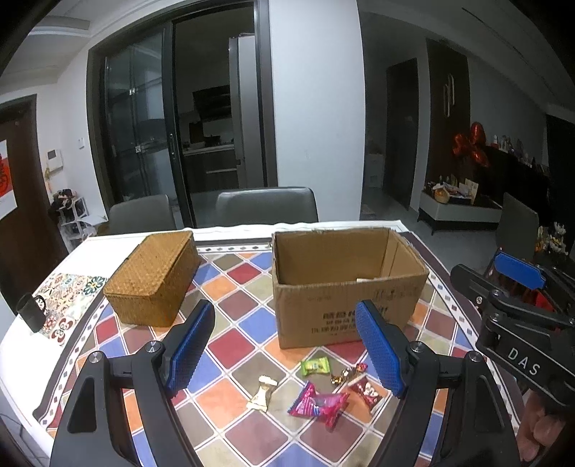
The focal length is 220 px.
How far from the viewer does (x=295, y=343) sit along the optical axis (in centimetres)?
33.8

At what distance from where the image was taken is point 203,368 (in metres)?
0.313

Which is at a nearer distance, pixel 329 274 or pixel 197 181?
pixel 329 274

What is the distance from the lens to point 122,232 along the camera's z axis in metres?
0.823

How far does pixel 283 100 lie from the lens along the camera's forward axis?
115.0 cm

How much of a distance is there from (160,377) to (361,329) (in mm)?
96

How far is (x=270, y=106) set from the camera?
1171 mm

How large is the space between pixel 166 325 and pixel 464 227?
9.880 feet

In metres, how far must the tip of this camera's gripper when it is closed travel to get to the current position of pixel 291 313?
0.174

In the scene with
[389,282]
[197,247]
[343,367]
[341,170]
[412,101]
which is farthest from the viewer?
[412,101]

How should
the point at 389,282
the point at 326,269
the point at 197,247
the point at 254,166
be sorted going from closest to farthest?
the point at 389,282 → the point at 326,269 → the point at 197,247 → the point at 254,166

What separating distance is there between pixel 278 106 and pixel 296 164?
403 millimetres

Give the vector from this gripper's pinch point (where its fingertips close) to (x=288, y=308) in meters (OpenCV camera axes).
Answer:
(0.006, 0.052, 0.157)

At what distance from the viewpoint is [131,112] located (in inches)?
46.71

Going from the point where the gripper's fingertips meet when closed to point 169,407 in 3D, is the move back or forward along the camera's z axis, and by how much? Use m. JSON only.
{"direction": "back", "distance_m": 0.084}

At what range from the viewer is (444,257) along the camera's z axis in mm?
1704

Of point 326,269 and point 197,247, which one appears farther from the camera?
point 197,247

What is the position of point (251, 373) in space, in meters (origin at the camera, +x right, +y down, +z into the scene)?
(-0.053, 0.208, 0.311)

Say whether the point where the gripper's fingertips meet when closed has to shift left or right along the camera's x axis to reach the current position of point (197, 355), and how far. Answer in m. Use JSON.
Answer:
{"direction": "left", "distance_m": 0.039}

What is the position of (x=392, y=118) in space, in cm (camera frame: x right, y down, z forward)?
(166.0, -193.8, 269.1)

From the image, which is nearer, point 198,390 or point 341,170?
point 198,390

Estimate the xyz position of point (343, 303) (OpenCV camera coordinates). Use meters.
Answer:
(0.080, 0.080, 0.286)

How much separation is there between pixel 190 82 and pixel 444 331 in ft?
13.032

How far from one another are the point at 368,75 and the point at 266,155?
284.5cm

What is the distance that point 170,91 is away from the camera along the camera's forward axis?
1.128 metres

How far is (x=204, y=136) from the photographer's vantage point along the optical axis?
3.272 metres

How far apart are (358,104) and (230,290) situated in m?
1.342
